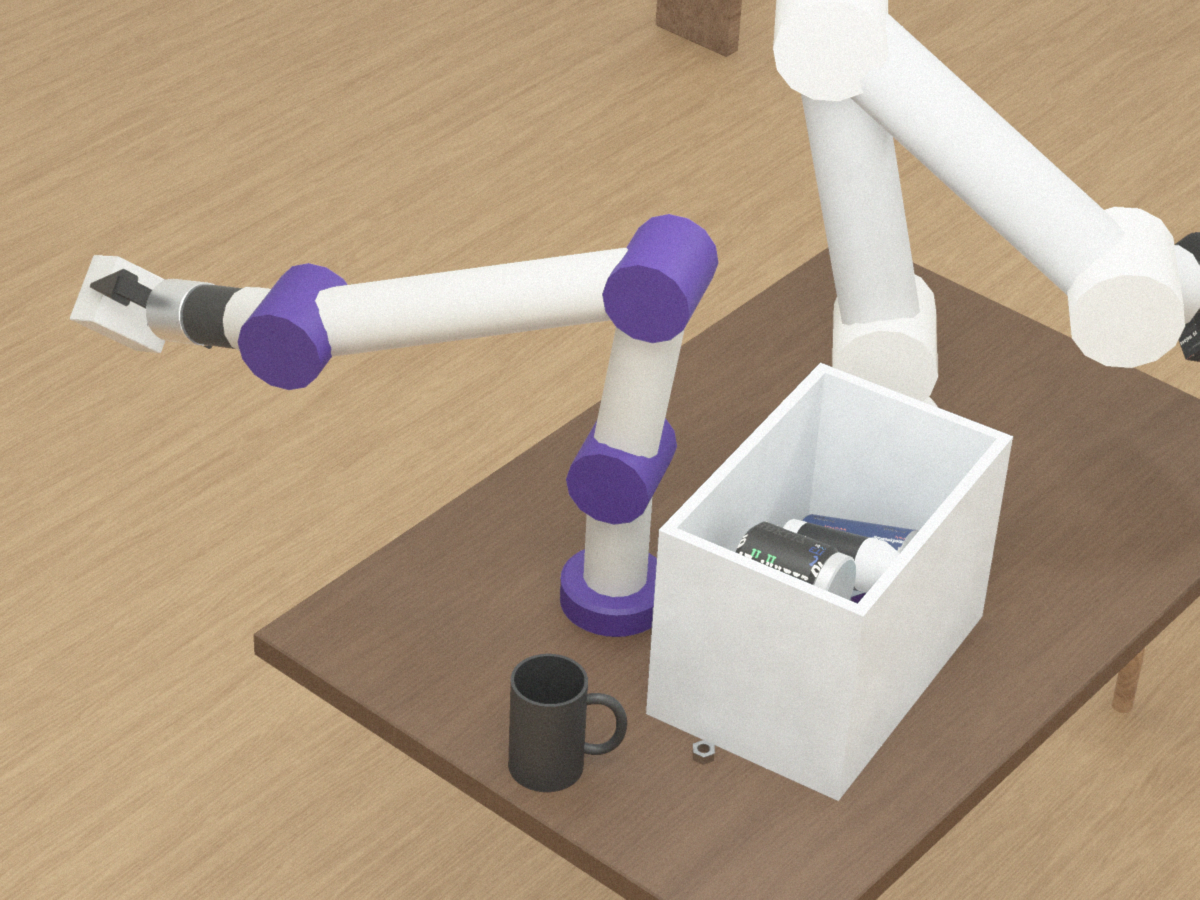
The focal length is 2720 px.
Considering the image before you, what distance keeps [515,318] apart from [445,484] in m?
1.568

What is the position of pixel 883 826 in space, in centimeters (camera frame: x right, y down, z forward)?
(25.1, 33.3, 240.6)

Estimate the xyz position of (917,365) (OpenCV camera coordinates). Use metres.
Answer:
(0.317, -0.084, 2.718)

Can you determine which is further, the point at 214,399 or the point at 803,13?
the point at 214,399

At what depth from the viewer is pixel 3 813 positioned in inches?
133.10

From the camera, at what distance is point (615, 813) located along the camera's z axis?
94.68 inches

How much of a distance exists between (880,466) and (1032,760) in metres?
1.060

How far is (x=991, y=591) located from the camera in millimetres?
2664

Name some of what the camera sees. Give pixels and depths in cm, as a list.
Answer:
- nut (703, 748): 246.8 cm

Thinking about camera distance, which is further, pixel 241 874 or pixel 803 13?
pixel 241 874

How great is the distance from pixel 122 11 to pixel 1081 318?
113.21 inches

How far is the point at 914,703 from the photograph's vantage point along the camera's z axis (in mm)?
2533

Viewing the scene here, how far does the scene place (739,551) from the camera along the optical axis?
2.428m

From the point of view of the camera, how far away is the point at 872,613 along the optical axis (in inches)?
91.10

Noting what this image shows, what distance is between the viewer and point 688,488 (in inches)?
109.10

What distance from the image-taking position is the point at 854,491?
2.624 m

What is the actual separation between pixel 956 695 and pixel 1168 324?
1.299 ft

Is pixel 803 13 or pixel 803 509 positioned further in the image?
pixel 803 509
